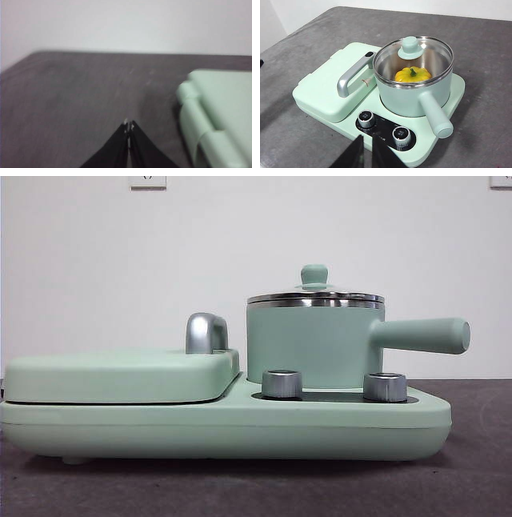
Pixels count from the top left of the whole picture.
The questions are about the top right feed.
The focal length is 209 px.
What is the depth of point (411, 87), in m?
0.371
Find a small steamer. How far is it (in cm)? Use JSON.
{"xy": [412, 89], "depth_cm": 37.3}
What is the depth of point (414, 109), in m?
0.408
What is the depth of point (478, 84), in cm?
52.5
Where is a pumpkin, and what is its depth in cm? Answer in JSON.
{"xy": [413, 74], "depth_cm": 42.2}
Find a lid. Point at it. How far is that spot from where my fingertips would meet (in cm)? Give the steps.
Where the fingertips would meet: pixel (368, 141), depth ≈ 12.3 cm
Lid: pixel (414, 55), depth ≈ 39.2 cm
Ahead = object depth - fingertip depth = 39.2 - 12.3 = 26.9 cm
Right of the fingertips ≈ 8.7 cm
Down from the fingertips ≈ -9.7 cm
Total distance = √(ahead² + right² + down²) = √(26.9² + 8.7² + (-9.7)²) = 29.9 cm
